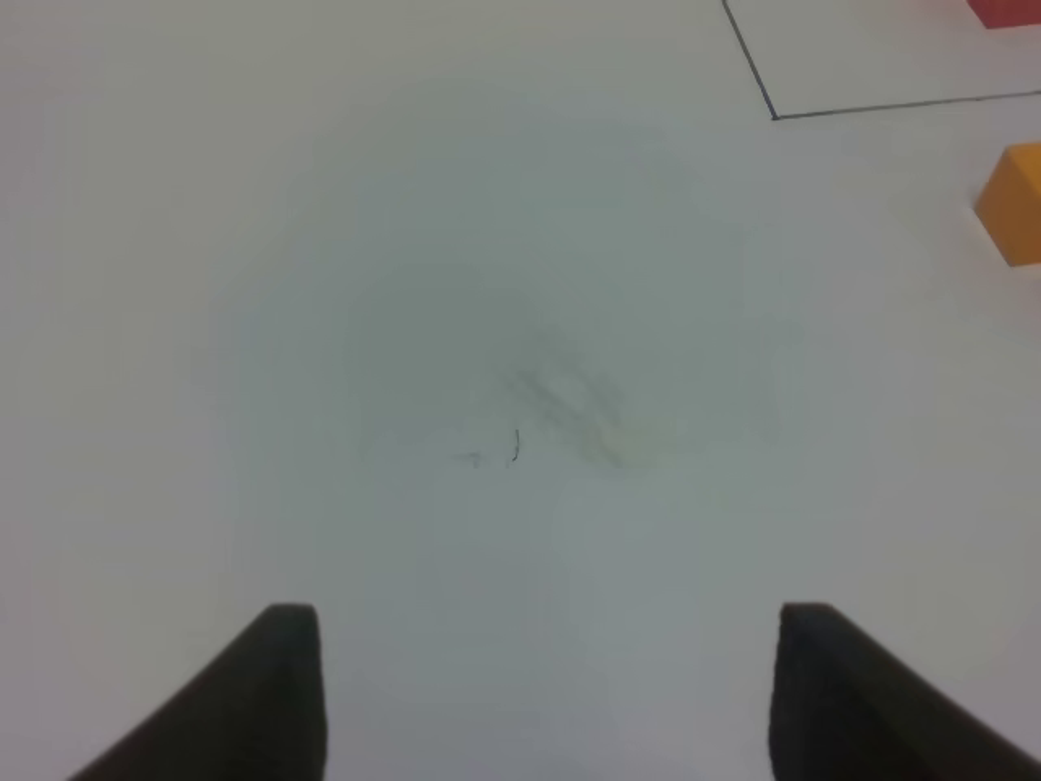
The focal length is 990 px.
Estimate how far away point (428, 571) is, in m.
0.355
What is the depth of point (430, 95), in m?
0.501
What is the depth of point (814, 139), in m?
0.477
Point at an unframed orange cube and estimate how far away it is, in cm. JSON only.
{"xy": [1017, 199], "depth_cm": 41.1}
